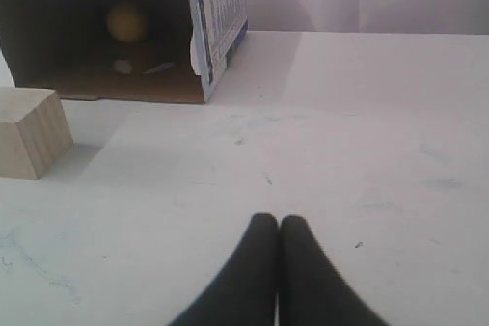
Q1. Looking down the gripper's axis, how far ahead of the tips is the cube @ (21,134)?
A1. Roughly 28.0 cm ahead of the tips.

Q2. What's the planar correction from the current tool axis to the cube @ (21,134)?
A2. It's 21.5 cm left and 8.3 cm down.

